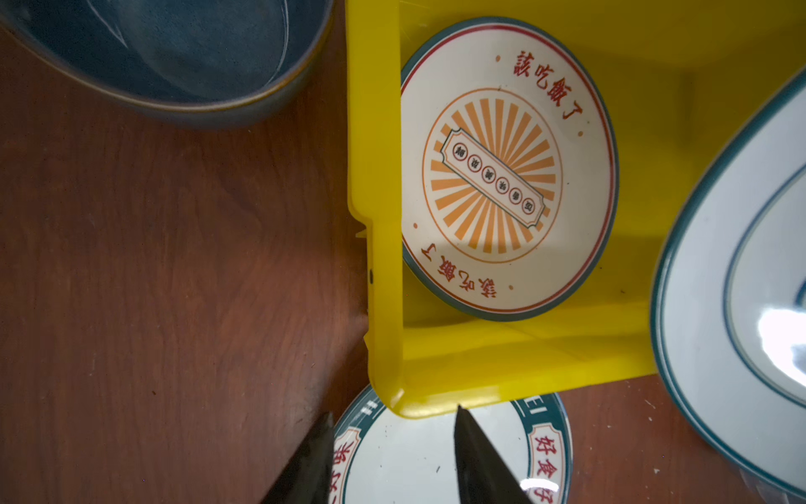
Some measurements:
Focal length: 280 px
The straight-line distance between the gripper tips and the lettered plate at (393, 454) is 5.6 inches.
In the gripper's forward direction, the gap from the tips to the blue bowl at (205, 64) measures 5.6 inches.
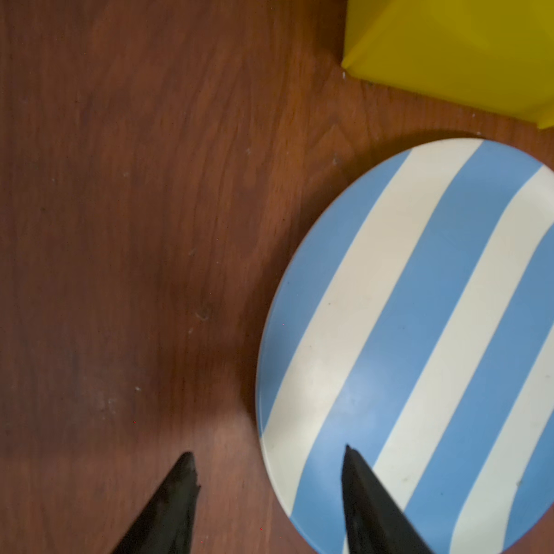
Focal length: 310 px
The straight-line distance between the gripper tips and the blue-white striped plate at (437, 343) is 4.1 inches.
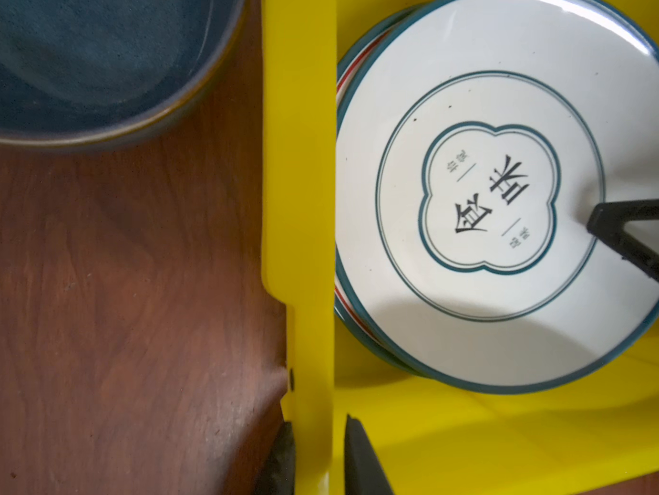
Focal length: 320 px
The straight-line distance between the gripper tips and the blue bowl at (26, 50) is 7.7 inches.
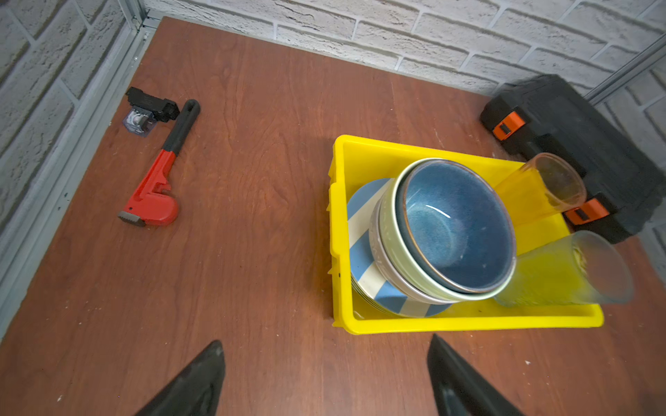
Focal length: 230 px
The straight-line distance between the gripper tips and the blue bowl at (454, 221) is 10.8 inches.
